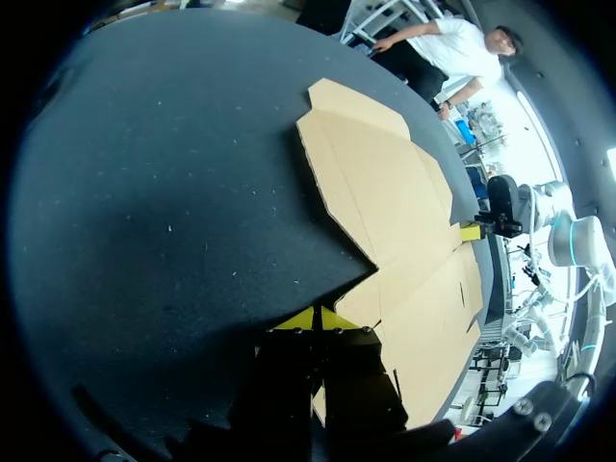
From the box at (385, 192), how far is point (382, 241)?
About 0.046 m
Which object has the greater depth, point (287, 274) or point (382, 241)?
Point (382, 241)
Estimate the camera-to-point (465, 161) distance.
About 2.937 m
